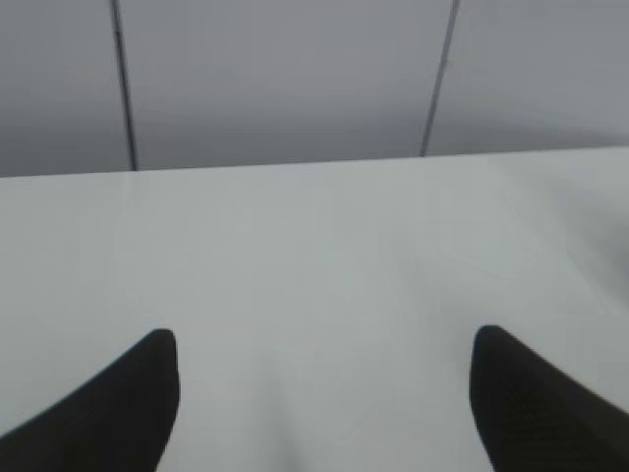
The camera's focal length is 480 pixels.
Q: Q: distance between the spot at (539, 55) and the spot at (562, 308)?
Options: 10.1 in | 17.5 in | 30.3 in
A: 17.5 in
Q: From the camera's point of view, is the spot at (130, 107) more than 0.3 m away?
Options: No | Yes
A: Yes
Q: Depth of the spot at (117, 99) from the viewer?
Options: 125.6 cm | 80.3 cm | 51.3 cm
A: 51.3 cm
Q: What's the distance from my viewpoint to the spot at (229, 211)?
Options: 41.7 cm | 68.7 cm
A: 41.7 cm
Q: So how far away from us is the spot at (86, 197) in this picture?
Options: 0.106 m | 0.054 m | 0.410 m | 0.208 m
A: 0.410 m
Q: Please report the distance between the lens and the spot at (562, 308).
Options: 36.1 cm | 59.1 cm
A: 36.1 cm
